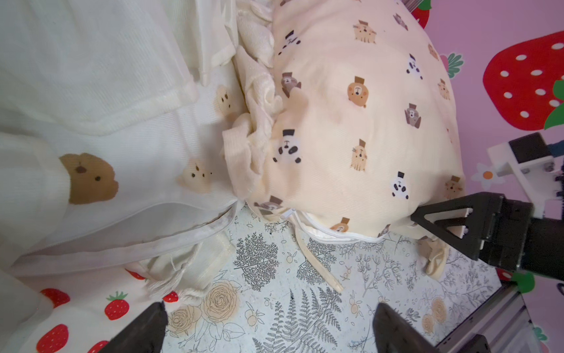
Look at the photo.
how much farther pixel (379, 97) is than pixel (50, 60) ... 174 millimetres
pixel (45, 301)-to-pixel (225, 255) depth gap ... 121 millimetres
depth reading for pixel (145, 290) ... 177 millimetres
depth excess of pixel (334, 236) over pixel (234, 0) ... 52 millimetres
